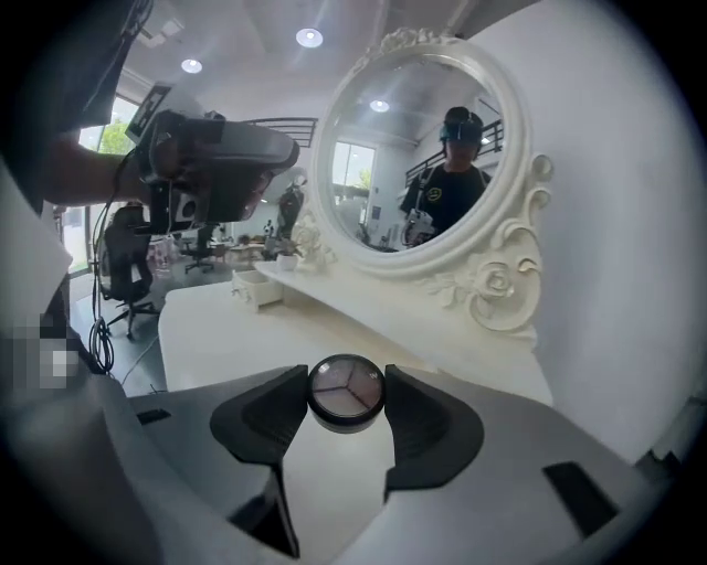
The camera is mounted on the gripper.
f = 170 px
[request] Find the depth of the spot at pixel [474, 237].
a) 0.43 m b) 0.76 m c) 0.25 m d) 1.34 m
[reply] c
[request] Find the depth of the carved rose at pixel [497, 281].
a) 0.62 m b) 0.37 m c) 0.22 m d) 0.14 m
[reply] c
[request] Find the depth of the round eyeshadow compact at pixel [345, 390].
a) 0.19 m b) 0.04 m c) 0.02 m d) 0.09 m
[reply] d
